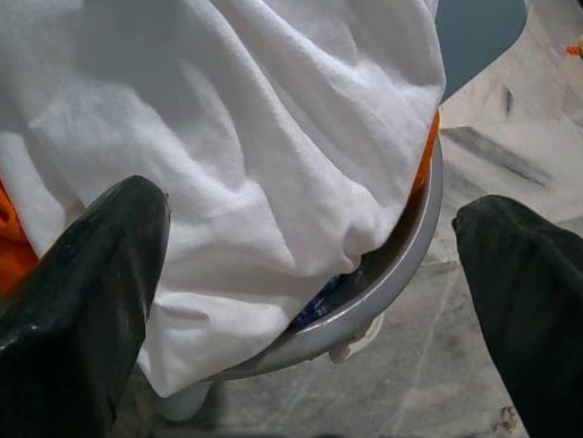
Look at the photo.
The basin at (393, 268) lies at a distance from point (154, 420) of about 59.9cm.
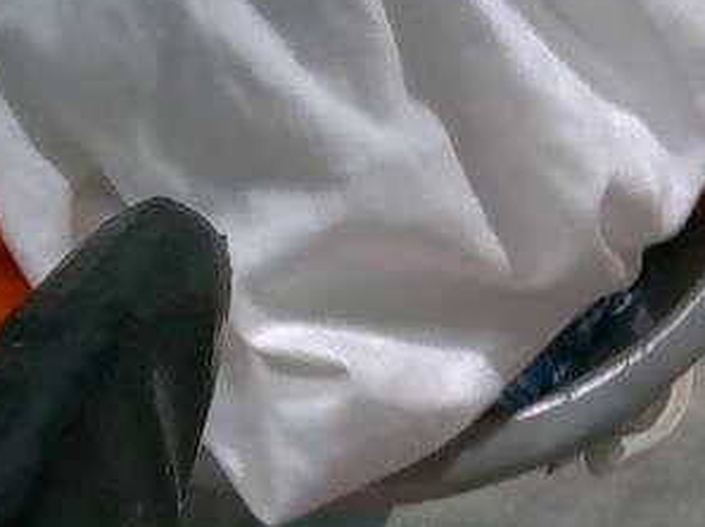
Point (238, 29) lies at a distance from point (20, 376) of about 12.2cm.
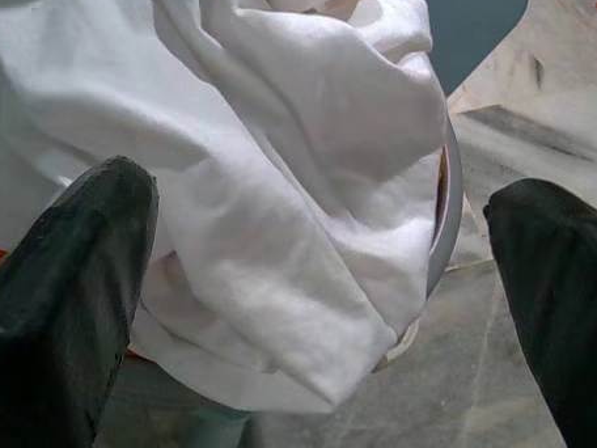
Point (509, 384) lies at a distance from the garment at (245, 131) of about 89.9cm.
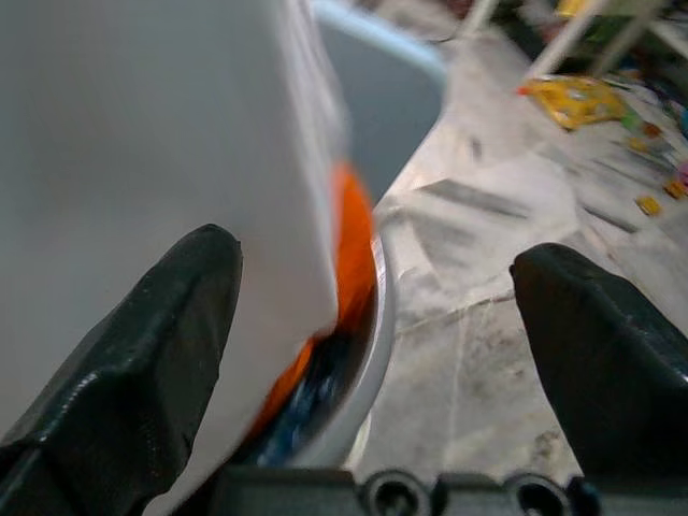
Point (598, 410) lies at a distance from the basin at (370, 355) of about 15.9cm.
